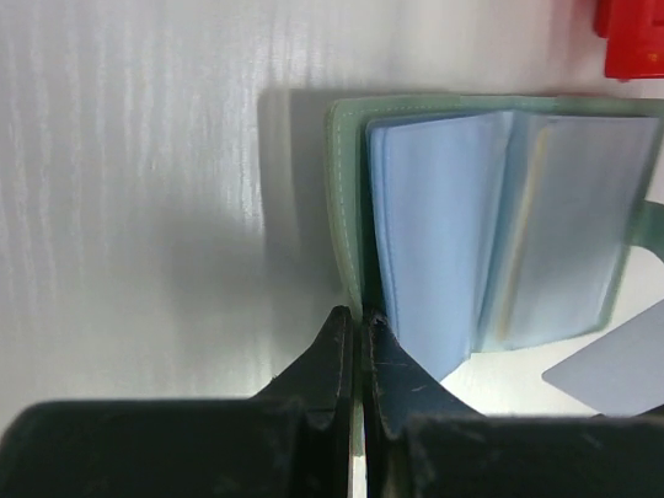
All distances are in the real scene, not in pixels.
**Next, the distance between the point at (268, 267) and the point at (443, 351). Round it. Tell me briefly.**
About 7 centimetres.

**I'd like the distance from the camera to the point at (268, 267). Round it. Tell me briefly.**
14 centimetres.

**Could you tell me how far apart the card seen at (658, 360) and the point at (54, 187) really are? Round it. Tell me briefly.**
Around 17 centimetres.

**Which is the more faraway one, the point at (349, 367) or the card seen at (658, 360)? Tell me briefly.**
Farther: the card seen at (658, 360)

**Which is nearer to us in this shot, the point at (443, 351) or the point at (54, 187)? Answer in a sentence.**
The point at (54, 187) is nearer the lens.

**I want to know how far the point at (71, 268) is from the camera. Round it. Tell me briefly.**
Roughly 11 centimetres.

